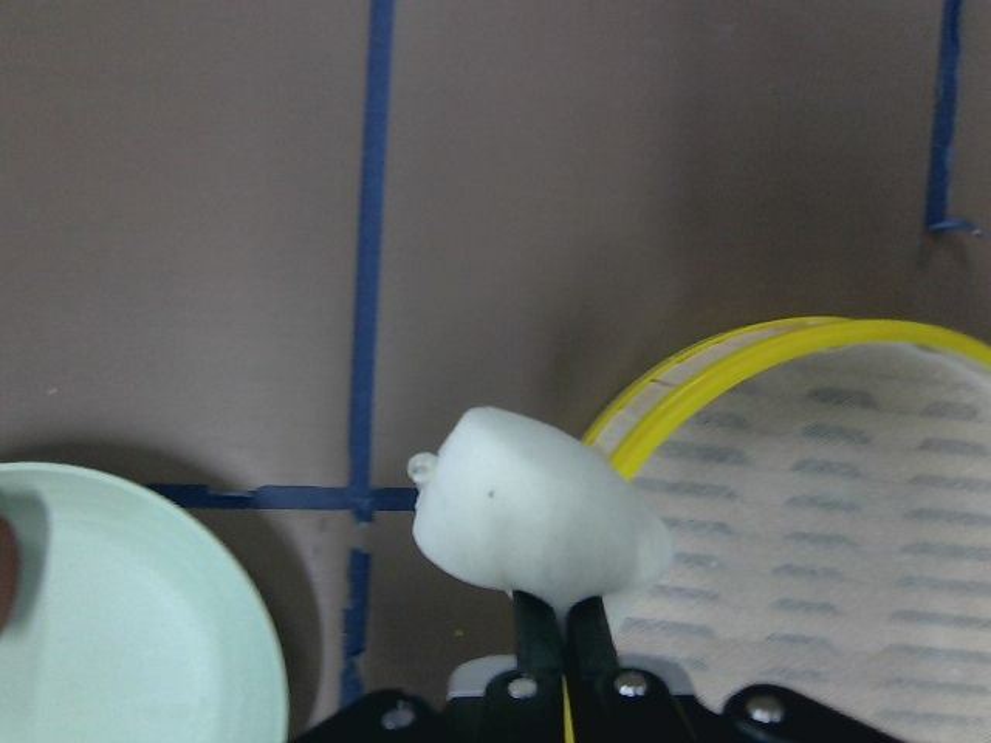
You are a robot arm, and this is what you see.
<question>Please report the distance between the lens and the bun.</question>
<answer>approx. 16.8 centimeters</answer>
<question>How wide must the gripper open to fit around the bun?</question>
<answer>approx. 4.3 centimeters</answer>
